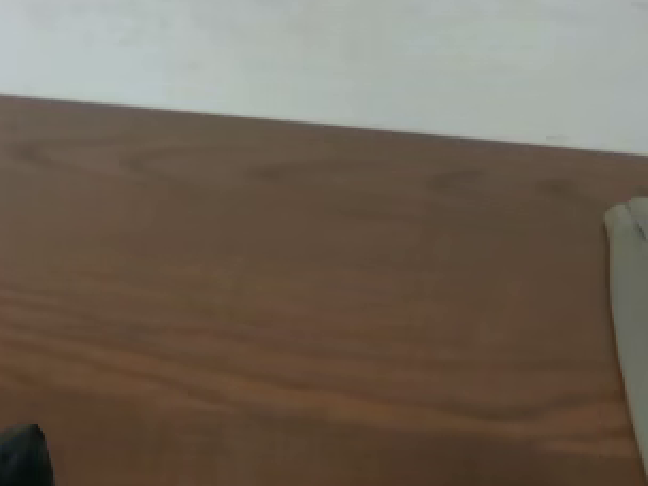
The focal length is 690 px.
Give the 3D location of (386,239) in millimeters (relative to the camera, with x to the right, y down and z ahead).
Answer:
(42, -2, 455)

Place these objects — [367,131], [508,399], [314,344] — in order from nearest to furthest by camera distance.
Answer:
[508,399] → [314,344] → [367,131]

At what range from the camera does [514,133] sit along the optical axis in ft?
1.872

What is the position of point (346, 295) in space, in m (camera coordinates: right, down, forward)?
(0.014, 0.030, 0.404)

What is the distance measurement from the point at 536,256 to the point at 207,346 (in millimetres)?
214

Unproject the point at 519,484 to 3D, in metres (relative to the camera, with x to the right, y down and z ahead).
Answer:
(0.084, 0.104, 0.292)

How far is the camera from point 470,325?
38.1 cm

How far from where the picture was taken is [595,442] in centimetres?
31.1

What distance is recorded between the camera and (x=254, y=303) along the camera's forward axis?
39.9 centimetres

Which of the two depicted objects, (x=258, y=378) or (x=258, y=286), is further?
(x=258, y=286)

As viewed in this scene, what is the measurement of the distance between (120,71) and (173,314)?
0.995ft

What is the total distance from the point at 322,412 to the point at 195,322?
9.6cm

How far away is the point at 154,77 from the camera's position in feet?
1.991

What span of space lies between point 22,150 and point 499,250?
14.79 inches

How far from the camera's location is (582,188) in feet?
1.688

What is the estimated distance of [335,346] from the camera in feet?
1.209

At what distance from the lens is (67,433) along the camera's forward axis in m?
0.321

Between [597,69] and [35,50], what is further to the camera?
[35,50]

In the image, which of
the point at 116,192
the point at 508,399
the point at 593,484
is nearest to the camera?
the point at 593,484

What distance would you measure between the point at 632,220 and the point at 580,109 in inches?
4.89

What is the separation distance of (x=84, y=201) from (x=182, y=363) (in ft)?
0.612

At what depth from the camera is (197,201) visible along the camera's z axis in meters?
0.494

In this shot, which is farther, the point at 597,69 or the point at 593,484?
the point at 597,69
